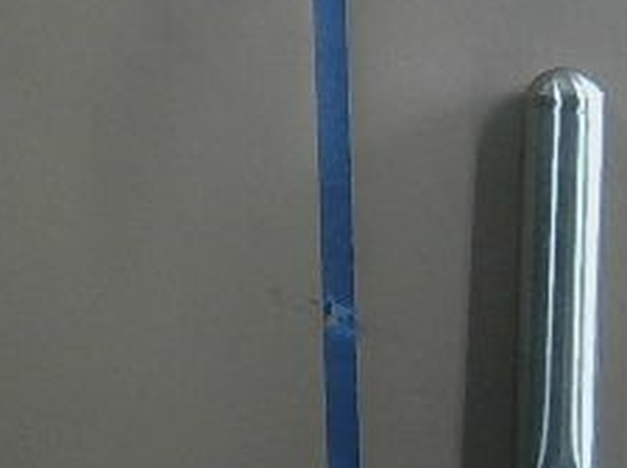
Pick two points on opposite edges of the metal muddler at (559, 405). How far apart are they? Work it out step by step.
Real size ~ 2.3 cm
Endpoints: (517, 403), (595, 407)
Apparent size = sqrt((595 - 517)**2 + (407 - 403)**2) = 78 px
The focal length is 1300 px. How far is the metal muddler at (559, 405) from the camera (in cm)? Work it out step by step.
Depth = focal length * real size / apparent size = 1300 * 2.3 / 78 = 38.3 cm
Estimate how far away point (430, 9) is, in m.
0.39
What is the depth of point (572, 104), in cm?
38.0
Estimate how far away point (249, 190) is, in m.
0.39
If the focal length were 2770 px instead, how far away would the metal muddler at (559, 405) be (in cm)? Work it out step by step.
Depth = focal length * real size / apparent size = 2770 * 2.3 / 78 = 81.7 cm
